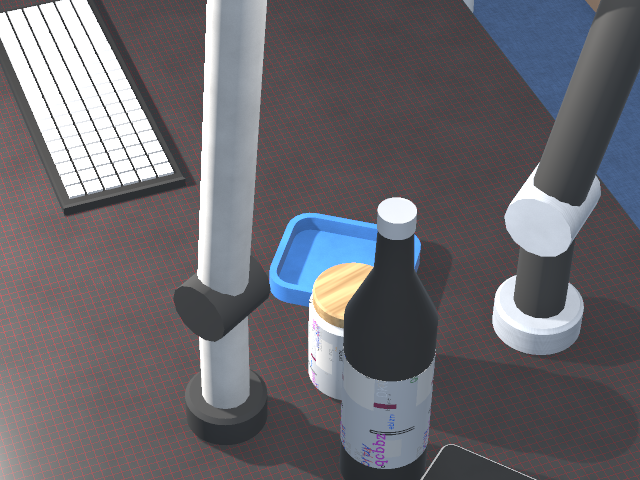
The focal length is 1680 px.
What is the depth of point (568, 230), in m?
1.46
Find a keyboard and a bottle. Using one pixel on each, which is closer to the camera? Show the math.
Keyboard: at (83, 106), depth: about 181.7 cm
Bottle: at (388, 359), depth: about 133.2 cm
Compare the depths: 133.2 < 181.7
Answer: bottle
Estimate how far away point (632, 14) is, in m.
1.31
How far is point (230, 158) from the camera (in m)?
1.27
